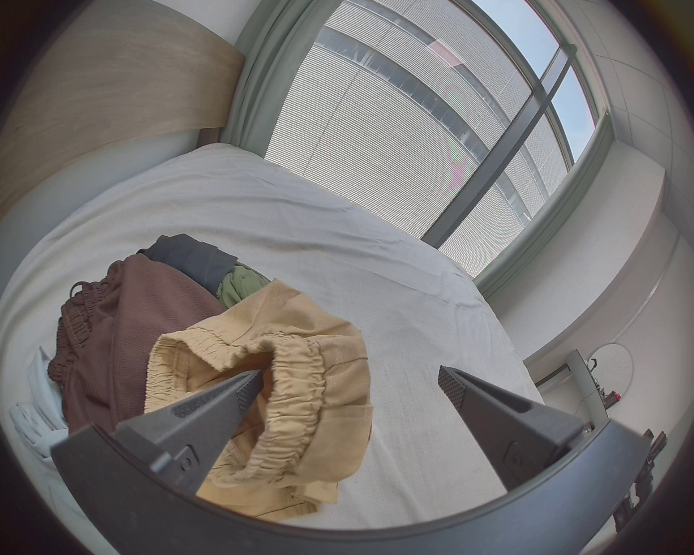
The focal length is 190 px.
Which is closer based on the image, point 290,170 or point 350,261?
point 350,261

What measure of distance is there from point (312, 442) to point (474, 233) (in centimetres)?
176.0

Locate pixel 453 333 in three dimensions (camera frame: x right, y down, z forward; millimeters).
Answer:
(360, 187, 569)

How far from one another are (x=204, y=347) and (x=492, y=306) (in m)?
2.38

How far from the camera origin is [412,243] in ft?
3.56

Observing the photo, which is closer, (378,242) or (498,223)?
(378,242)

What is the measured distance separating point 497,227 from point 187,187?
2.02m

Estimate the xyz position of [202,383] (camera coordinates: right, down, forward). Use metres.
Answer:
(-0.141, 0.103, 0.140)

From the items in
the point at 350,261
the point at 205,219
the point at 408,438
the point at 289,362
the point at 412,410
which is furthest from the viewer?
the point at 350,261

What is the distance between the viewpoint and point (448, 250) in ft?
4.80

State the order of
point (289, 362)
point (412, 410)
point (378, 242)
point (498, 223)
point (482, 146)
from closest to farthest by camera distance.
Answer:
point (289, 362) < point (412, 410) < point (378, 242) < point (482, 146) < point (498, 223)

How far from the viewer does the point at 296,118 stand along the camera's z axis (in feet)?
2.73

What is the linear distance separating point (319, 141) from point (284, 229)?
81.1cm

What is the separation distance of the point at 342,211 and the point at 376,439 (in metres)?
0.81

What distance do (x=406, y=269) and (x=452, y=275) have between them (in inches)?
22.39

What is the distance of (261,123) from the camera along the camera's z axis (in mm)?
727

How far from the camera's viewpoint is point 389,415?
269 mm

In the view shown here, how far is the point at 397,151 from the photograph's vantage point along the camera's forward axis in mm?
1028

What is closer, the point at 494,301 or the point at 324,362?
the point at 324,362

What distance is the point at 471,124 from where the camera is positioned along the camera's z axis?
35.38 inches

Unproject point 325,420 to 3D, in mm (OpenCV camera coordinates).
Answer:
(-12, 77, 86)

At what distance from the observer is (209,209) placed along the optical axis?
1.218 feet

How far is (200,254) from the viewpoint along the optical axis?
235 mm
